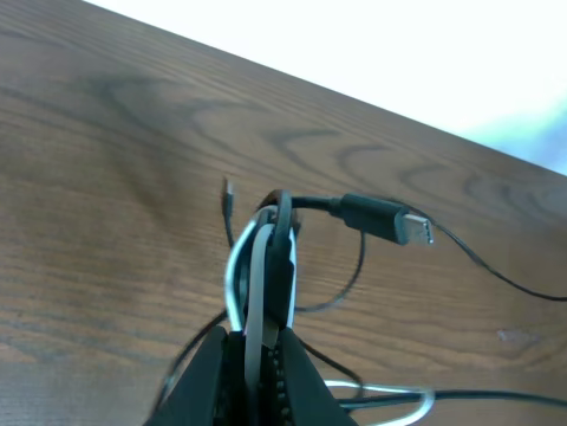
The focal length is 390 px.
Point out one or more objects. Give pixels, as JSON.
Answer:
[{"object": "shorter thin white cord", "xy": [401, 389]}]

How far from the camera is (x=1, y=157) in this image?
11.92 inches

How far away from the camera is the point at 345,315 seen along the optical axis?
1.408 feet

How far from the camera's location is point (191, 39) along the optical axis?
17.25 inches

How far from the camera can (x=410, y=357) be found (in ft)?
1.498

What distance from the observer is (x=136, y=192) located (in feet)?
1.157

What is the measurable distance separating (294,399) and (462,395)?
0.504 metres

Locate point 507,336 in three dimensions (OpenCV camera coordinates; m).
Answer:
(0.308, 0.171, 0.552)

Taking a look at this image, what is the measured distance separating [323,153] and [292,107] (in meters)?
0.069

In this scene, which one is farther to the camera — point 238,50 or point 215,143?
point 238,50

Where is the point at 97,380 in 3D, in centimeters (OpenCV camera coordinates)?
(-14.8, 13.3, 29.1)

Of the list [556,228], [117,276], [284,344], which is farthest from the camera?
[556,228]

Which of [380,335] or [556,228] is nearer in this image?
[380,335]

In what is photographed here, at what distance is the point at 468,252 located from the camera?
0.566 meters

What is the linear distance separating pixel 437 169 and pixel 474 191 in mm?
79

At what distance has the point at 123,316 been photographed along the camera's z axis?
1.032ft

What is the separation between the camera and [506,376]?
527 mm

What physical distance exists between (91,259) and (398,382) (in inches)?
13.75
